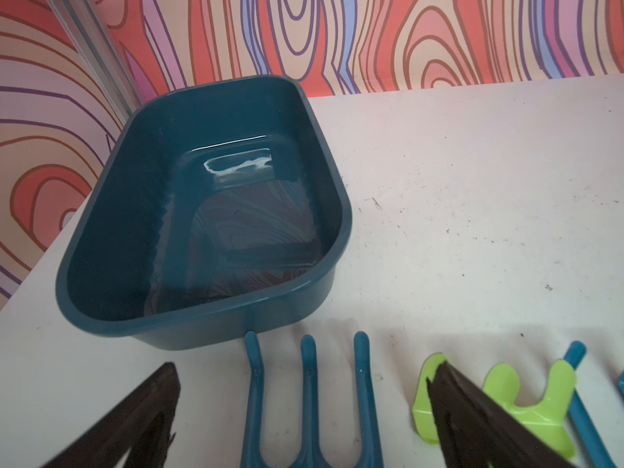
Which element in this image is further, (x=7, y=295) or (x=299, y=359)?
(x=7, y=295)

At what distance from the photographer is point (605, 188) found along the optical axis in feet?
0.776

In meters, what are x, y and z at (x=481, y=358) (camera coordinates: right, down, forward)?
(0.101, 0.070, 0.161)

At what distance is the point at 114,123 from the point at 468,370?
51.2 centimetres

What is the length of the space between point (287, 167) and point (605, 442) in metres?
0.282

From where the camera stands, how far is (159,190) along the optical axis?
0.258 m

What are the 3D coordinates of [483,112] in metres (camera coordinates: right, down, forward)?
(0.208, -0.138, 0.324)

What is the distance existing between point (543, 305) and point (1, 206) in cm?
47.4

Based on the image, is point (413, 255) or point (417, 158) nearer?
point (413, 255)

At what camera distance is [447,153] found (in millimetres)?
282

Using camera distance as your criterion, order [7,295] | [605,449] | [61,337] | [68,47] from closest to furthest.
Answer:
[605,449]
[61,337]
[7,295]
[68,47]

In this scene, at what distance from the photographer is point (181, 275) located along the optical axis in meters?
0.211

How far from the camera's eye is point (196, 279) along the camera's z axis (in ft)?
0.681

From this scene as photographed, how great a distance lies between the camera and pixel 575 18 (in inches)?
13.50

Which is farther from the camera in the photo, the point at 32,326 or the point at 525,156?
the point at 525,156

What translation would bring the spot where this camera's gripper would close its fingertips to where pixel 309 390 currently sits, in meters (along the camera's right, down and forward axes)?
(0.002, 0.037, 0.059)

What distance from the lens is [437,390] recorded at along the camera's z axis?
0.316ft

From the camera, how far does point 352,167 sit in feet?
0.917

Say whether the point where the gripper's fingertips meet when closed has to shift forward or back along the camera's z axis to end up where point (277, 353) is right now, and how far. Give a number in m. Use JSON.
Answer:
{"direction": "forward", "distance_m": 0.074}

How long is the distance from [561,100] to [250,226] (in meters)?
0.397

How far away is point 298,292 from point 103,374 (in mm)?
146

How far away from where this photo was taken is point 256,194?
0.264m

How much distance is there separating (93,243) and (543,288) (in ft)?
0.981

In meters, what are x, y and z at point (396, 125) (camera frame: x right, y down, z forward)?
(0.102, -0.123, 0.320)

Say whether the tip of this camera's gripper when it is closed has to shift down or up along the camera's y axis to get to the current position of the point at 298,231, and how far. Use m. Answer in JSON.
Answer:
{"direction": "up", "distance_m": 0.051}

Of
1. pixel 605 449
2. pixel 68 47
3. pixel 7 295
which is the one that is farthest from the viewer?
pixel 68 47

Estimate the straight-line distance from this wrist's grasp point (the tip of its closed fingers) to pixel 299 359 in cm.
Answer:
7.6
